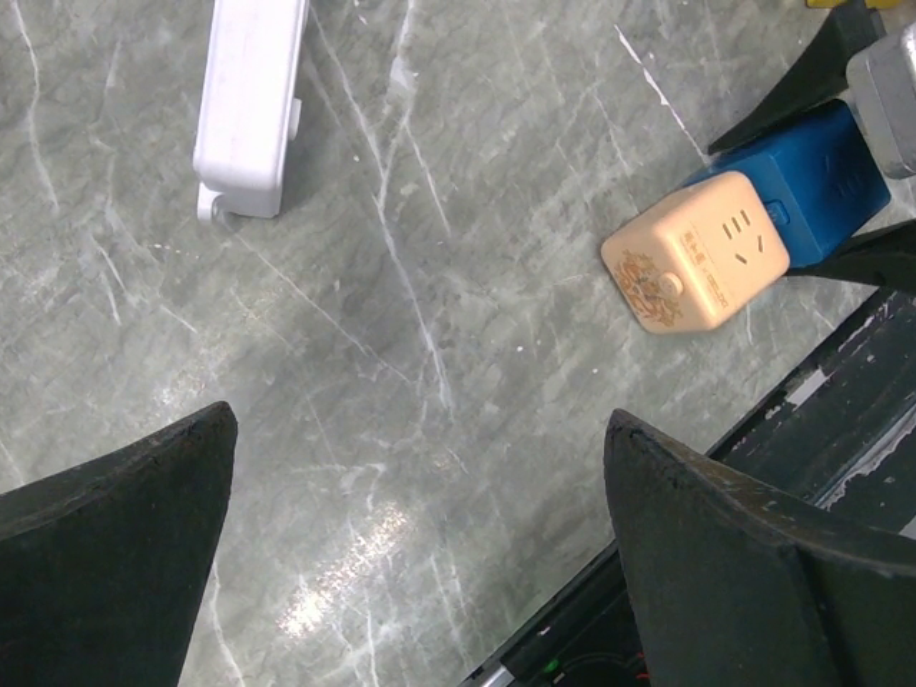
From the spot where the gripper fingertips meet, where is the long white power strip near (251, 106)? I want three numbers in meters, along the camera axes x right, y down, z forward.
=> (-0.062, -0.102, 0.066)
